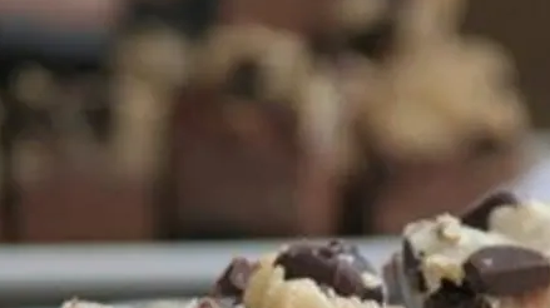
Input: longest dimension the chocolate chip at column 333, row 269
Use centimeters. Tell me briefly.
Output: Best guess, 1.2cm.
